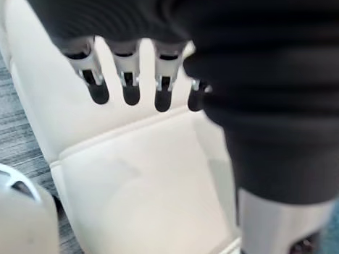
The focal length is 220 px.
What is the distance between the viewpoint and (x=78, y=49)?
0.325ft

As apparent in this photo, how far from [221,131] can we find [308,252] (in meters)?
0.226

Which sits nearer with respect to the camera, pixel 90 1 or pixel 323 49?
pixel 323 49

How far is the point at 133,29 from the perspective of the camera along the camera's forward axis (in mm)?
69

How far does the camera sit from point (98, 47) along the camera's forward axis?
25.3 cm

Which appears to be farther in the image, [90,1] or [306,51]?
[90,1]

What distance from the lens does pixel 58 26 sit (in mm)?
72

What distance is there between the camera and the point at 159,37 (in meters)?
0.073

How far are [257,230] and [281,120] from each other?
31 millimetres

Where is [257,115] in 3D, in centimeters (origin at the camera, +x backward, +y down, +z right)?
(-4.5, -0.2, 1.7)

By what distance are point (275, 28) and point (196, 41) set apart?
16 millimetres

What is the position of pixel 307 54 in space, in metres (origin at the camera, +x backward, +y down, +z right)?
(-0.039, -0.012, 0.023)

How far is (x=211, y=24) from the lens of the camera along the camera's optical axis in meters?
0.046

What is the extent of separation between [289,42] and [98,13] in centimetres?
5.0

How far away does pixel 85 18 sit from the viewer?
67mm

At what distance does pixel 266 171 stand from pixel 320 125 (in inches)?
0.53

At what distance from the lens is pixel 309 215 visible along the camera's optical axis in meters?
0.049

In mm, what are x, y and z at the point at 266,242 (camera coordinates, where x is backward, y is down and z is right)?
(-55, 30, 25)

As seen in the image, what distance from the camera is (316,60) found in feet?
0.128

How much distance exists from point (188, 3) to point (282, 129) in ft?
0.101
